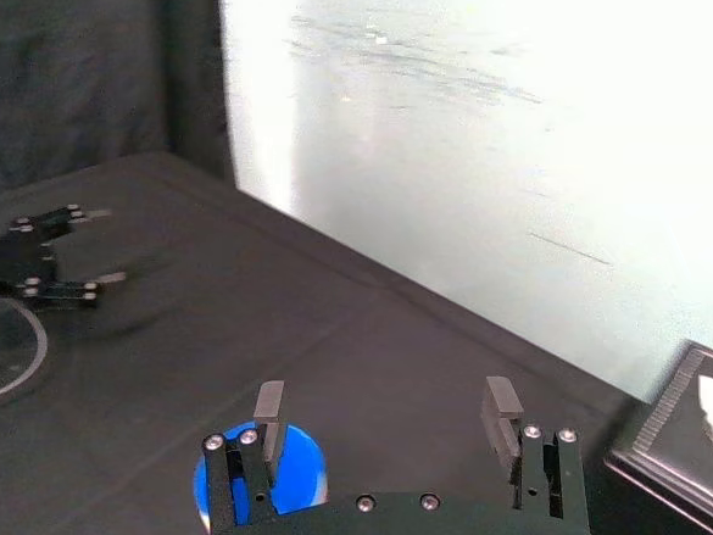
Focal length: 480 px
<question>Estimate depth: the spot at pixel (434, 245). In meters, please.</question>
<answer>It's about 0.865 m away.</answer>
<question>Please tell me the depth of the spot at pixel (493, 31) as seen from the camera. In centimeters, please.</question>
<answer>The camera is 62.8 cm from the spot at pixel (493, 31).</answer>
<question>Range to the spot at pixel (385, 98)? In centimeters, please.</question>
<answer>80.6 cm or so.</answer>
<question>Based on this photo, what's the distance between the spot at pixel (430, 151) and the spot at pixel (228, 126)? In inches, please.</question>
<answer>Straight line: 16.6 in.</answer>
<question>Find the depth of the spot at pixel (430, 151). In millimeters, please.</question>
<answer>Looks like 783 mm.</answer>
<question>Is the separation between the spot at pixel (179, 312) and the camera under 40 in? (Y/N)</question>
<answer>Y</answer>
